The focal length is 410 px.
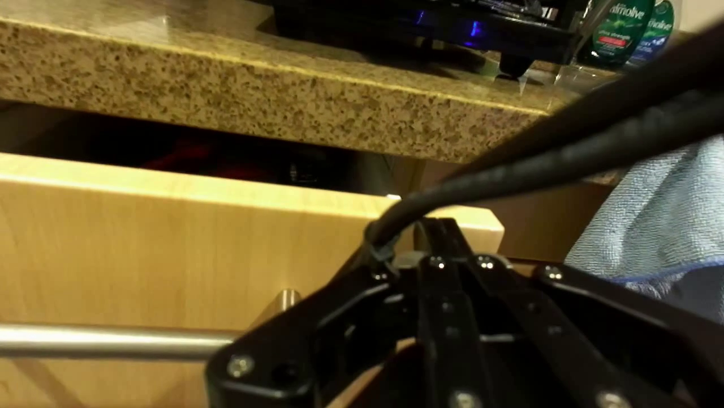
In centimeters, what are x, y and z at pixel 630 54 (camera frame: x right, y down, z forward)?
(52.5, -29.7, 81.9)

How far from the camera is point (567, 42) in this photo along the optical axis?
334 millimetres

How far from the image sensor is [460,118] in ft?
0.787

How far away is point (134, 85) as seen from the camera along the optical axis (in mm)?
210

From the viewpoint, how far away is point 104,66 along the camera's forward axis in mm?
205

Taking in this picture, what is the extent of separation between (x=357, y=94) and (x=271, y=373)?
171 mm

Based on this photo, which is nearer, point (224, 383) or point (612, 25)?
point (224, 383)

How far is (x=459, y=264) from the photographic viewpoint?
0.432 ft

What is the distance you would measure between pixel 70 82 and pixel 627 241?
0.336 meters

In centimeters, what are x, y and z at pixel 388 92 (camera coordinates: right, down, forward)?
(1.3, -6.2, 22.8)

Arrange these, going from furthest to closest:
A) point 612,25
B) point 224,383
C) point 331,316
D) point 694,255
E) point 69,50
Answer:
1. point 612,25
2. point 694,255
3. point 69,50
4. point 331,316
5. point 224,383

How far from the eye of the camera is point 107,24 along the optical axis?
0.224 m

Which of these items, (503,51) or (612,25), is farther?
(612,25)

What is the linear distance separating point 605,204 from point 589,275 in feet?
0.605

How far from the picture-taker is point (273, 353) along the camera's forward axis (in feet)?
0.293

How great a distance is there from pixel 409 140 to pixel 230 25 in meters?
0.176

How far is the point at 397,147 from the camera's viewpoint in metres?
0.243

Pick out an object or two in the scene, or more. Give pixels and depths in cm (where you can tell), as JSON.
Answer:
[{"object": "counter", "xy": [271, 96], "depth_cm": 22.1}, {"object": "blue cloth", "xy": [668, 227], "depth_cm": 26.0}, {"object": "metal handle", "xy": [113, 342]}]
